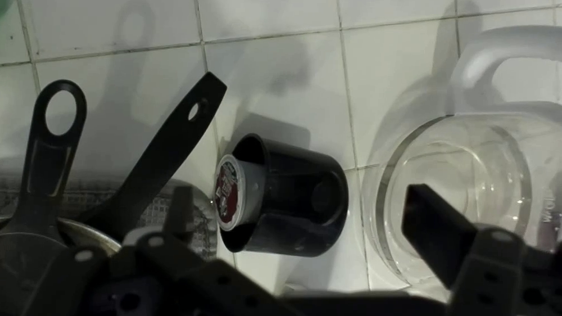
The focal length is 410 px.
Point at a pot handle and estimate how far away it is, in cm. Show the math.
Location: (161, 153)
Endpoints: (99, 230), (225, 86)
Apparent size = sqrt((225 - 99)^2 + (230 - 86)^2) = 191 px
Physical size ≈ 10.7 cm
Depth = focal length * physical size / apparent size = 410 * 10.7 / 191 = 23.0 cm
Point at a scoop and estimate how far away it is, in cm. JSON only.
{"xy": [48, 173], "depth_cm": 20.0}
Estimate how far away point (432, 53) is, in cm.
34.0
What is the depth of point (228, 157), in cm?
27.3
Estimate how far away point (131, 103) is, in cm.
27.9
